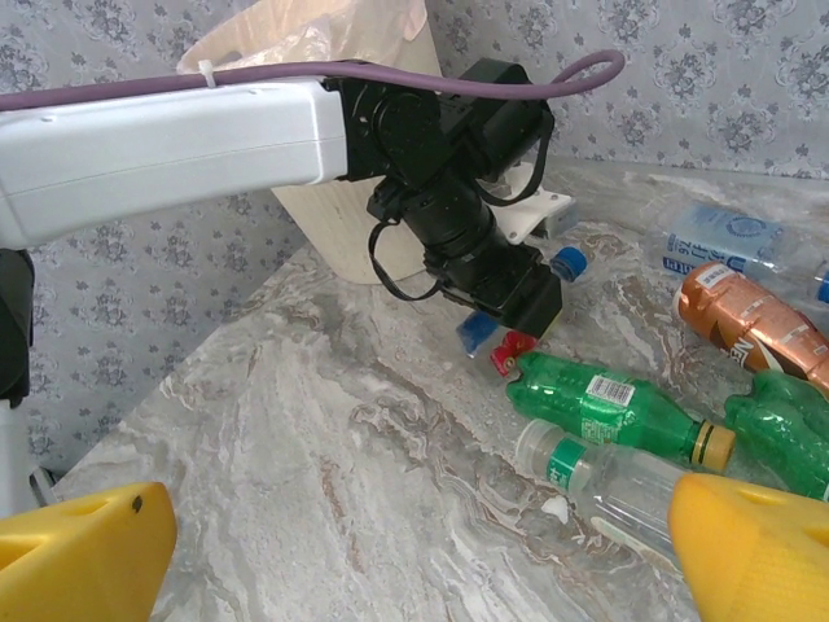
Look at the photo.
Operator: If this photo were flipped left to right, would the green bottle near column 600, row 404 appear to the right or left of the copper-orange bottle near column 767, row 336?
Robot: right
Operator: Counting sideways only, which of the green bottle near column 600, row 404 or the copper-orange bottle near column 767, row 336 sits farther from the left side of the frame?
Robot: the copper-orange bottle
